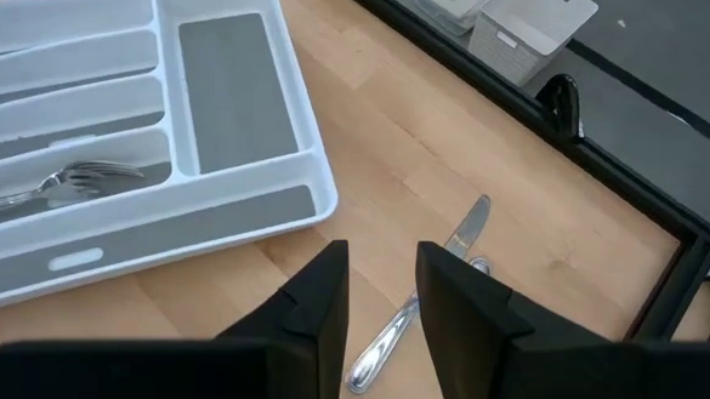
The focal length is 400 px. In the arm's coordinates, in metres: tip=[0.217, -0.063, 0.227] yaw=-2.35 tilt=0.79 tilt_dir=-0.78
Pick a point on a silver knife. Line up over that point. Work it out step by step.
Silver knife: at (365, 369)
Spot straight below the gripper: (360, 337)
Gap right in the picture ≈ 0.003 m
Gap up in the picture ≈ -0.025 m
Picture right, in the arm's axes = (cos(yaw), sin(yaw)) = (cos(-2.35), sin(-2.35)) = (-0.703, -0.711)
Picture up, in the arm's axes = (-sin(yaw), cos(yaw)) = (0.711, -0.703)
Move = gap right × picture right + gap up × picture up = 0.003 × (-0.703, -0.711) + (-0.025) × (0.711, -0.703) = (-0.020, 0.015) m
Goal = tip + move = (0.217, -0.063) + (-0.020, 0.015) = (0.197, -0.048) m
Distance to move = √((-0.020)² + 0.015²) = 0.025 m
Lined up to begin with (within 0.02 m)? 0.025 ≥ 0.02, so no
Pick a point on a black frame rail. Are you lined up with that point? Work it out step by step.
Black frame rail: at (705, 243)
Spot straight below the gripper: (360, 337)
Gap right in the picture ≈ 0.322 m
Gap up in the picture ≈ 0.084 m
Picture right, in the arm's axes = (cos(yaw), sin(yaw)) = (cos(-2.35), sin(-2.35)) = (-0.703, -0.711)
Picture up, in the arm's axes = (-sin(yaw), cos(yaw)) = (0.711, -0.703)
Move = gap right × picture right + gap up × picture up = 0.322 × (-0.703, -0.711) + 0.084 × (0.711, -0.703) = (-0.167, -0.288) m
Goal = tip + move = (0.217, -0.063) + (-0.167, -0.288) = (0.050, -0.351) m
Distance to move = √((-0.167)² + (-0.288)²) = 0.333 m
Lined up (within 0.02 m)? 0.333 ≥ 0.02, so no
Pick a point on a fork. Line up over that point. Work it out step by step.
Fork: at (81, 175)
Spot straight below the gripper: (360, 337)
Gap right in the picture ≈ -0.246 m
Gap up in the picture ≈ 0.130 m
Picture right, in the arm's axes = (cos(yaw), sin(yaw)) = (cos(-2.35), sin(-2.35)) = (-0.703, -0.711)
Picture up, in the arm's axes = (-sin(yaw), cos(yaw)) = (0.711, -0.703)
Move = gap right × picture right + gap up × picture up = -0.246 × (-0.703, -0.711) + 0.130 × (0.711, -0.703) = (0.265, 0.084) m
Goal = tip + move = (0.217, -0.063) + (0.265, 0.084) = (0.482, 0.021) m
Distance to move = √(0.265² + 0.084²) = 0.278 m
Lined up to begin with (within 0.02 m)? 0.278 ≥ 0.02, so no
